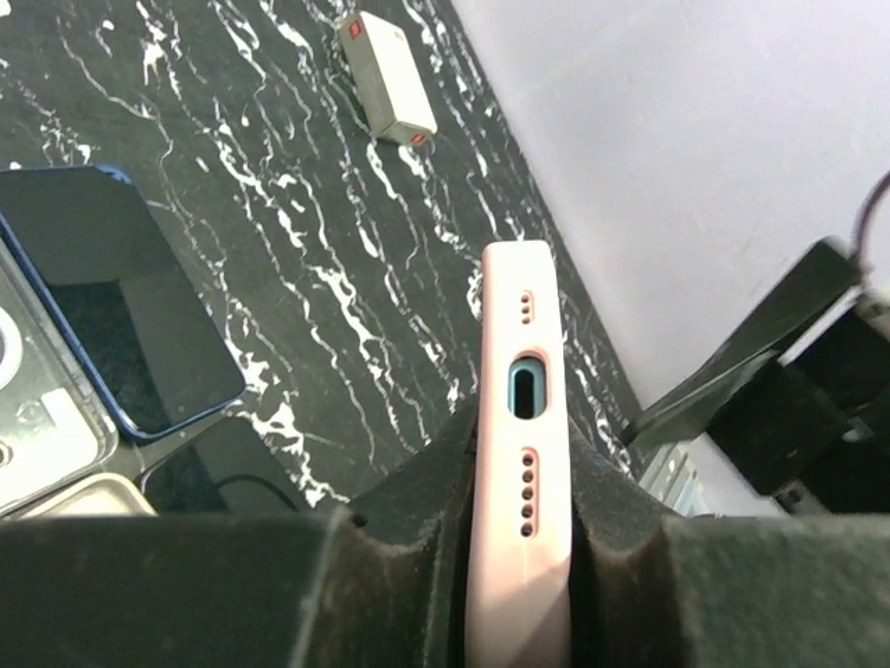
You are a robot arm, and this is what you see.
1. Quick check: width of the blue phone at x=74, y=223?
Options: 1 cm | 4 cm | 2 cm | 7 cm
7 cm
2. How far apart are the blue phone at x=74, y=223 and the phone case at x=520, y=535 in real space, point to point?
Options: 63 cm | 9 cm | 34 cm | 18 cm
34 cm
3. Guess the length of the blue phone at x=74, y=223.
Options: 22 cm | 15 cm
15 cm
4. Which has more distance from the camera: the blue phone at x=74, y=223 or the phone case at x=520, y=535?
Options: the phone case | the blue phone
the blue phone
